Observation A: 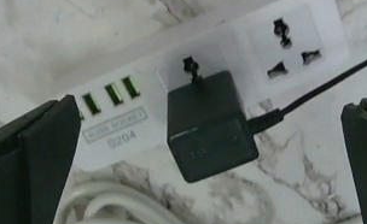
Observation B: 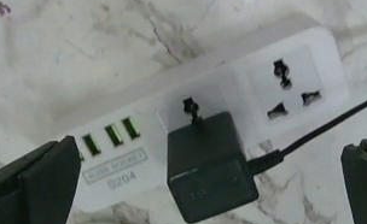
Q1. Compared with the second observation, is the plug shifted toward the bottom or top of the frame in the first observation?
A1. top

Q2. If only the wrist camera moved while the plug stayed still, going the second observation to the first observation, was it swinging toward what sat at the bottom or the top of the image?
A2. the bottom

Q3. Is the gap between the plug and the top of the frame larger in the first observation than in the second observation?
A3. no

